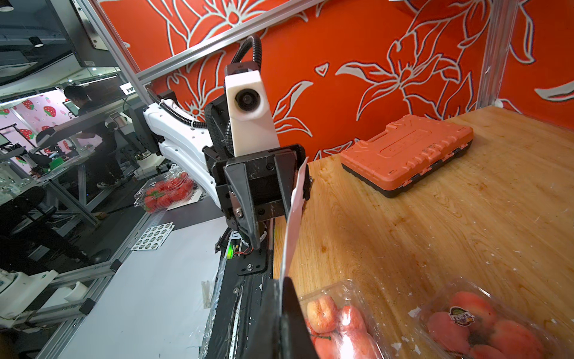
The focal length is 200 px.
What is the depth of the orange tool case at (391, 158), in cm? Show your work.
Actual size ≈ 27.3 cm
Edges: (361, 179), (449, 122)
Apparent size = √((449 - 361)² + (179 - 122)²) = 105 px
Depth = focal length · actual size / apparent size = 200 · 27.3 / 105 = 52.0 cm
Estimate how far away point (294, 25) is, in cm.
56.7
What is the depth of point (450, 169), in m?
0.484
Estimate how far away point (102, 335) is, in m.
0.450
